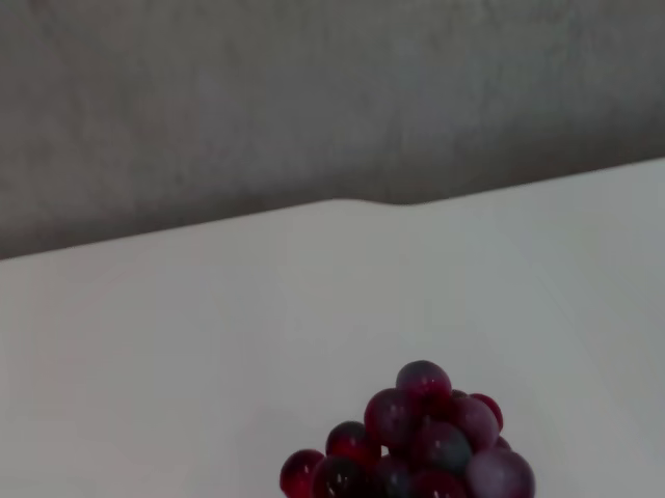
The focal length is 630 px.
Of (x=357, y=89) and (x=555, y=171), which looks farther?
(x=555, y=171)

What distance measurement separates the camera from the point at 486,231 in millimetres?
406

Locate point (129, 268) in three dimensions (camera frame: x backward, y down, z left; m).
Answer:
(-0.413, 0.011, 0.127)

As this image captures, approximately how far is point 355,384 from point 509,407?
0.07 metres

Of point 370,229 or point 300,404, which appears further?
point 370,229

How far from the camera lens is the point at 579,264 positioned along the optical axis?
0.38 meters

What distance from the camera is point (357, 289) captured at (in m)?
0.38

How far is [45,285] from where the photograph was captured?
0.41 m

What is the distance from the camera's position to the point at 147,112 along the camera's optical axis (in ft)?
1.29

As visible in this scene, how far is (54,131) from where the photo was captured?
391 mm

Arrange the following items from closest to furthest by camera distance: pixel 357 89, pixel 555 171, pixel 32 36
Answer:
pixel 32 36
pixel 357 89
pixel 555 171

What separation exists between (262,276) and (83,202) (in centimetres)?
13.7

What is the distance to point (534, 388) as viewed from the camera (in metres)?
0.31

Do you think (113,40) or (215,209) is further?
(215,209)

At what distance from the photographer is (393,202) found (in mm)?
465

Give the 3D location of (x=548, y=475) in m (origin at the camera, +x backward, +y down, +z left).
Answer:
(-0.271, 0.095, -0.094)

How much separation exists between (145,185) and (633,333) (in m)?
0.31

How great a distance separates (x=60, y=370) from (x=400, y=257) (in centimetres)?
20.6

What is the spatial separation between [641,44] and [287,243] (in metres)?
0.26

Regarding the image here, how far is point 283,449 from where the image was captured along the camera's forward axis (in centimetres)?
29.3

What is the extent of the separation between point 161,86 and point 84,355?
164 mm

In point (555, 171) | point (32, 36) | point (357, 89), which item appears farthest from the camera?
point (555, 171)

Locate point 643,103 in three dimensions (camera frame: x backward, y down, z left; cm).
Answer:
(-44.0, -10.3, -21.9)
